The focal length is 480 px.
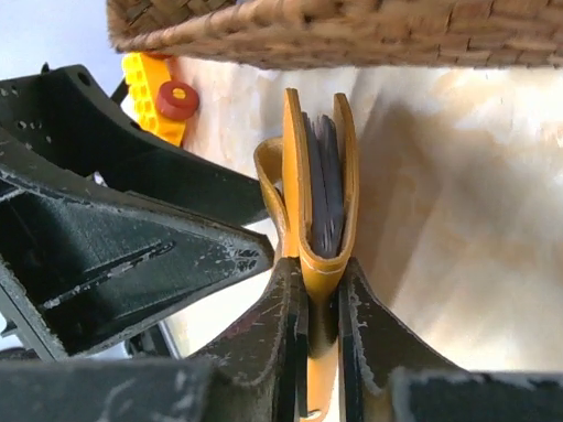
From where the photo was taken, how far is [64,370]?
0.036 metres

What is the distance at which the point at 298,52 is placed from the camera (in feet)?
0.491

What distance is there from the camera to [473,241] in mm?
143

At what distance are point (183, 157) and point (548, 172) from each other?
0.160 meters

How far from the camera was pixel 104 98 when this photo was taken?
9.20 inches

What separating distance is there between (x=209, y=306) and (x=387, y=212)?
0.659 ft

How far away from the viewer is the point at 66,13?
526mm

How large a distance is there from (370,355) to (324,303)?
0.153ft

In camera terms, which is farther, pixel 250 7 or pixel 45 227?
pixel 45 227

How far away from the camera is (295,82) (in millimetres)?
229

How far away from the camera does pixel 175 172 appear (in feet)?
0.758

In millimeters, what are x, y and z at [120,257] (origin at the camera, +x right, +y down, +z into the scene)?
(-55, 16, 174)

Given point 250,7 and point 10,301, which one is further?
point 10,301

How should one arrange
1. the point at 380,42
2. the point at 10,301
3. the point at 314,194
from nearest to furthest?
the point at 380,42, the point at 314,194, the point at 10,301

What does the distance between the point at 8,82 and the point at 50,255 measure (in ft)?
0.261

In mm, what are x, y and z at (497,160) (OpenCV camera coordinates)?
(64, -15, 134)

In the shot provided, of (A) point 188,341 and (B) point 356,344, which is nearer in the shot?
(B) point 356,344

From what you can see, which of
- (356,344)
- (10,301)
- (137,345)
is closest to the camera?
(356,344)

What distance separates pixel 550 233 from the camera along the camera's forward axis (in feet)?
0.397

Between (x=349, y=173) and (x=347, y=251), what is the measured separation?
0.026 metres

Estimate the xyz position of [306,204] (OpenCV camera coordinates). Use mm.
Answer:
(7, -2, 128)

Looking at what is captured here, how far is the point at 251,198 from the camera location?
233mm

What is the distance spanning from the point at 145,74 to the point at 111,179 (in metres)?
0.145
